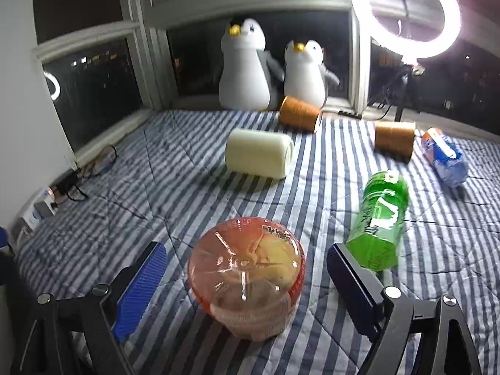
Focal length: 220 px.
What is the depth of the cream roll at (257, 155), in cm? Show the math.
Real size ~ 7.4 cm
Opposite edges: (254, 175), (262, 131)
Apparent size = sqrt((262 - 254)**2 + (175 - 131)**2) = 45 px
Distance = focal length * real size / apparent size = 220 * 7.4 / 45 = 36.2 cm
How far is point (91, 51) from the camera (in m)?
0.511
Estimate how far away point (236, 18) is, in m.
0.506
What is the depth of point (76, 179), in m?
0.457
